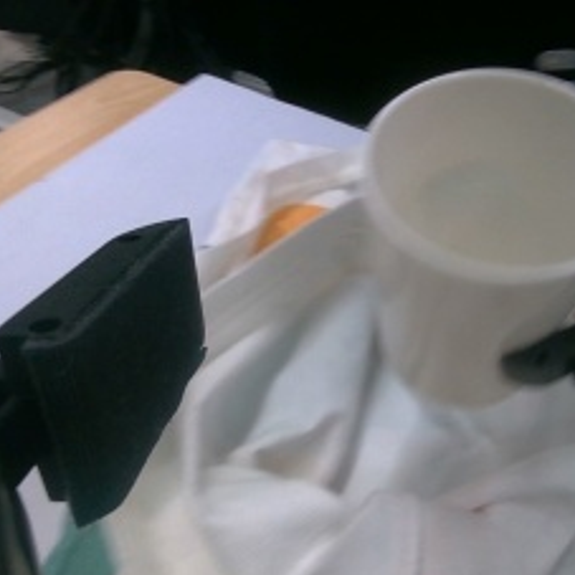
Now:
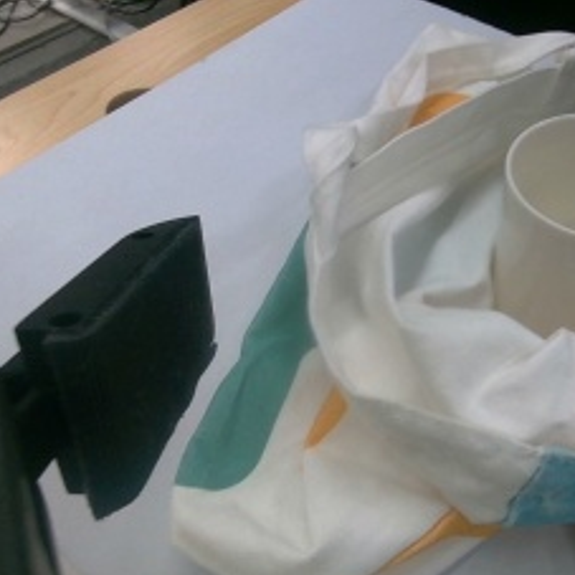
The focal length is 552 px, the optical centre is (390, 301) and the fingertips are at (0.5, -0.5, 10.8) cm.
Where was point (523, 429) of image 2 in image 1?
out of view
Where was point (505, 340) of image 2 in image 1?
[315, 516]
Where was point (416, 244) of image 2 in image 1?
[245, 391]
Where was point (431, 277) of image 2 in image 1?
[264, 427]
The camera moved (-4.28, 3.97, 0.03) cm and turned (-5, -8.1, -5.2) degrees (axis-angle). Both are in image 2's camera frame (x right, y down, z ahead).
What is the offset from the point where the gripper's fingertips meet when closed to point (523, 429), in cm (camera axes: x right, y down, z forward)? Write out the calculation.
Same point in image 1: out of view, so can't triangulate
Estimated depth ≈ 17.4 cm
Right of the camera = (x - centre x) × depth / focal length = (523 - 390) × 17.4 / 552 = 4.2 cm
Down from the camera = (y - centre y) × depth / focal length = (429 - 301) × 17.4 / 552 = 4.0 cm
From the fingertips = (right, down, depth) - fingertips = (4.2, 4.0, 17.4) - (0.5, -0.5, 10.8) = (3.7, 4.5, 6.6) cm
Is that point where the fingertips would close? no
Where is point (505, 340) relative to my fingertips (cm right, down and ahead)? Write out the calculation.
Same point in image 1: (315, 516)
Lens distortion: small
With the camera's turn undone = (315, 516) rotated by (5, 8.1, 5.2) degrees = (378, 456)
Parallax in x = 378 - 505 = -127 px
Pixels from centre = 378 - 390 = -12 px
Depth = (focal length × move right - pixels from centre × move ahead) / parallax = (552 × (-4.28) - (-12) × 0.03) / (-127) = (-2362.56 - (-0.36)) / (-127) = -2362.2 / (-127) = 18.6 cm
Right of the camera = (x - centre x) × depth / focal length = (505 - 390) × 18.6 / 552 = 3.9 cm
Down from the camera = (y - centre y) × depth / focal length = (340 - 301) × 18.6 / 552 = 1.3 cm
From the fingertips = (right, down, depth) - fingertips = (3.9, 1.3, 18.6) - (0.5, -0.5, 10.8) = (3.4, 1.8, 7.8) cm
Is that point where the fingertips would close? no
